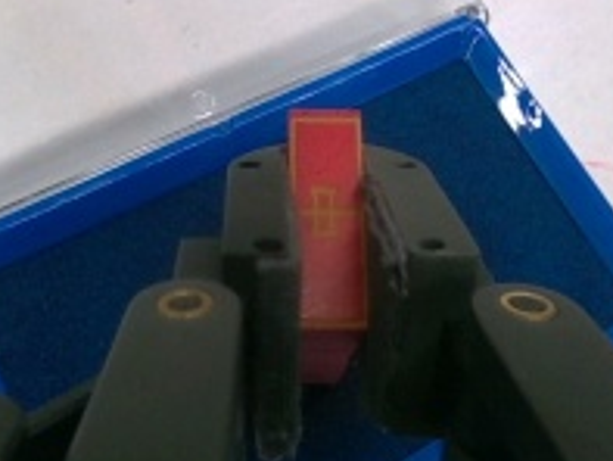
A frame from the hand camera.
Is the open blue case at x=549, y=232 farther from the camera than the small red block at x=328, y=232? yes
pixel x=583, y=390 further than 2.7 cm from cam yes
